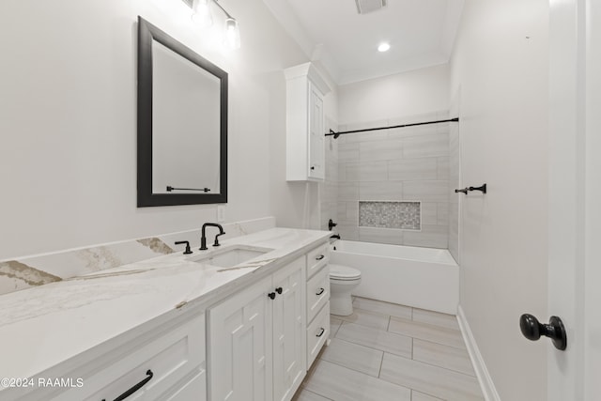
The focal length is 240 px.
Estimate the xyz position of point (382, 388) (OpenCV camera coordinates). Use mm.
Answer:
(500, 1143, 1456)

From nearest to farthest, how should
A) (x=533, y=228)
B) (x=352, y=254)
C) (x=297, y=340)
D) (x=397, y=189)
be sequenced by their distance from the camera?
(x=533, y=228) < (x=297, y=340) < (x=352, y=254) < (x=397, y=189)

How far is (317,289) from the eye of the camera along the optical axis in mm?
1634

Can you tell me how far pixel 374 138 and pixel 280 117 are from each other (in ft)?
5.78

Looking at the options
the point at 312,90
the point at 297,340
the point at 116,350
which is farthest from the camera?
the point at 312,90

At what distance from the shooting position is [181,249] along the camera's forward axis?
1.27 m

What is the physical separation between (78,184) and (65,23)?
22.9 inches

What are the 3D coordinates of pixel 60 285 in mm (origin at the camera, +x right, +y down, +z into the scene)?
(-792, 279, 790)

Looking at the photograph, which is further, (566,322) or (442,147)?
(442,147)

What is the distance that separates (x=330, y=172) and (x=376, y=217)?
0.93 metres

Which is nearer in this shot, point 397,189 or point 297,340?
point 297,340

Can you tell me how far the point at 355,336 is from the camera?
6.50 ft

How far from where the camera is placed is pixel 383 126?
11.0ft

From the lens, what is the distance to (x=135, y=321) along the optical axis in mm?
542

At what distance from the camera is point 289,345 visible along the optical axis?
1241 millimetres

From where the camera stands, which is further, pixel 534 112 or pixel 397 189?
pixel 397 189

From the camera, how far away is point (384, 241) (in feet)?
11.0

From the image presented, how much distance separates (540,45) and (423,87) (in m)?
2.53

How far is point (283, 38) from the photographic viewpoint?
2.23 m

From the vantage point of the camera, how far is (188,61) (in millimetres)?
1312

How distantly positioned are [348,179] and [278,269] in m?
2.68

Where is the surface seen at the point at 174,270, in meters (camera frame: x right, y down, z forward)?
(-0.48, 0.27, 0.92)

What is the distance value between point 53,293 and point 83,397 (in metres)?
0.42
